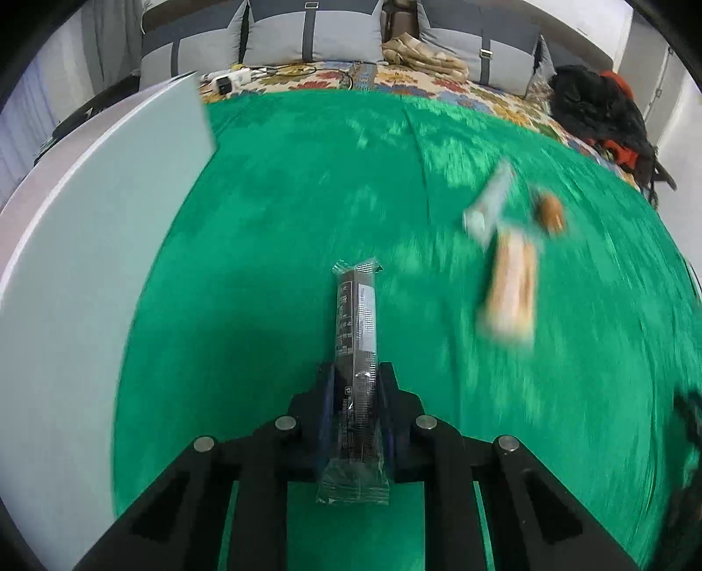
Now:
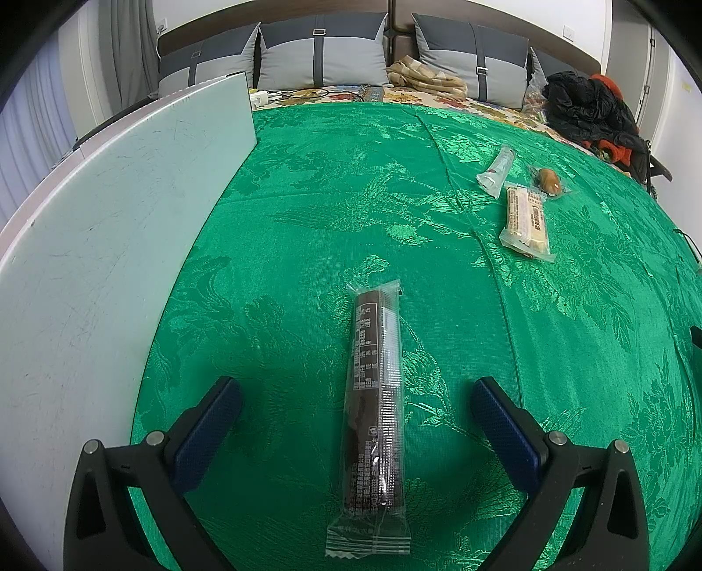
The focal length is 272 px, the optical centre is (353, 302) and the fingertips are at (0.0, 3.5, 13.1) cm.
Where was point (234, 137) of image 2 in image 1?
[187, 152]
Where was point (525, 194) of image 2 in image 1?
[519, 248]
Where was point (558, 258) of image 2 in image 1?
[543, 335]
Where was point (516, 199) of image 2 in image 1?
[507, 255]
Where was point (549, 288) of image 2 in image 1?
[523, 389]
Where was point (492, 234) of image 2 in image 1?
[467, 307]
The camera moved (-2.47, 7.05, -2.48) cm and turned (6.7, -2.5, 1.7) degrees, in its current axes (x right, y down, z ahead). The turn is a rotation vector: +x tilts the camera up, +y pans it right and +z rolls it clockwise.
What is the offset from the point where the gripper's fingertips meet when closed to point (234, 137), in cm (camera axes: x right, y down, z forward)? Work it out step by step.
Same point in image 1: (187, 152)
Lens distortion: too large to triangulate
Depth ≈ 22.1 cm
Right of the camera ≈ -12.3 cm
Down from the camera ≈ -16.9 cm
From the fingertips = (right, down, depth) - fingertips = (-12.3, -16.9, 22.1) - (0.0, 3.5, 13.1) = (-12.3, -20.4, 9.0) cm
Would closing now pinch that exact spot? no
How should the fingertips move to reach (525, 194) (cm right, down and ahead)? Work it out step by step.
Same point in image 1: (519, 248)
Lens distortion: too large to triangulate
Depth ≈ 19.0 cm
Right of the camera ≈ 15.1 cm
Down from the camera ≈ -9.5 cm
From the fingertips = (right, down, depth) - fingertips = (15.1, -9.5, 19.0) - (0.0, 3.5, 13.1) = (15.1, -13.0, 5.9) cm
Would closing now pinch that exact spot? no
